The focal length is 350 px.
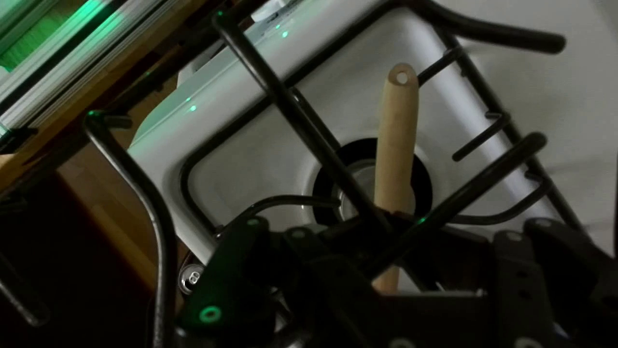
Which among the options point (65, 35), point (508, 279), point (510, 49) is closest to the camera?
point (508, 279)

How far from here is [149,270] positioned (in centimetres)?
117.5

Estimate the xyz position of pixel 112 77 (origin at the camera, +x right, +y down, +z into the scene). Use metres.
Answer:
(-0.219, -0.109, 0.391)

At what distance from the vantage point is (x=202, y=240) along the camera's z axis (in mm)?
268

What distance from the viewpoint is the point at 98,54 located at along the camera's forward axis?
35.8cm

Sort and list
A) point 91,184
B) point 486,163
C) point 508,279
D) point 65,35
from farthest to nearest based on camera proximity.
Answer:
point 91,184
point 65,35
point 486,163
point 508,279

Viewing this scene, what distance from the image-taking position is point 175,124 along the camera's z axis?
0.837 ft

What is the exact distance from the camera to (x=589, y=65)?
26.2 cm

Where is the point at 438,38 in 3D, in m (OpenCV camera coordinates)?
(0.094, -0.101, 0.263)

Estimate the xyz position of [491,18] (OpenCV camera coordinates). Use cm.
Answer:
(12.9, -11.3, 25.5)

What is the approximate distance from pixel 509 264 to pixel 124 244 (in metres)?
1.266

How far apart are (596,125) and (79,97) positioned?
0.484 meters

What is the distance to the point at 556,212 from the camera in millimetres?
285

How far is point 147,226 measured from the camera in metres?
1.152

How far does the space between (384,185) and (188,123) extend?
14.5 centimetres

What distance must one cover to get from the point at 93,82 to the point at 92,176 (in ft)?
2.897

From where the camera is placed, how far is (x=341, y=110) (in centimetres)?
27.9

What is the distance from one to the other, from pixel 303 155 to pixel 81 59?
254mm

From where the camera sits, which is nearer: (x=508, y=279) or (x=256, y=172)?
(x=508, y=279)

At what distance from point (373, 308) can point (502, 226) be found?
0.858 ft

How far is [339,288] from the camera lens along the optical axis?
8.9 centimetres

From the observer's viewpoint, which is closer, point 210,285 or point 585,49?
point 210,285

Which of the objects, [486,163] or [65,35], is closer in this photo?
[486,163]
